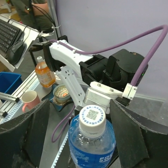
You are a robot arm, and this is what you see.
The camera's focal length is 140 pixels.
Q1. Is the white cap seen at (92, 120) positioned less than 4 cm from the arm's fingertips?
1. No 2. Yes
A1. 2

